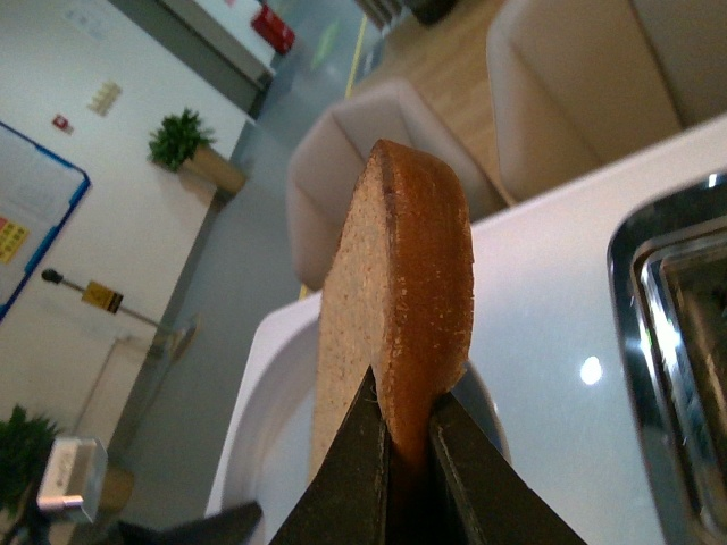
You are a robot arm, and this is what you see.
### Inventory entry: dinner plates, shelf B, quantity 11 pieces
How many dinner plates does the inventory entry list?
11 pieces

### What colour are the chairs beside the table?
Beige.

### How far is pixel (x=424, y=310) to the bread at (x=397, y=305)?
0.5 cm

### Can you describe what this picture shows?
A dark gripper holds a slice of bread over a white table with a plate and a shiny metal-rimmed object on it, with beige chairs and potted plants in the background.

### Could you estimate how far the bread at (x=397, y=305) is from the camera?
8.0 cm

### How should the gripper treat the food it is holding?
Grip it gently to avoid squashing it.

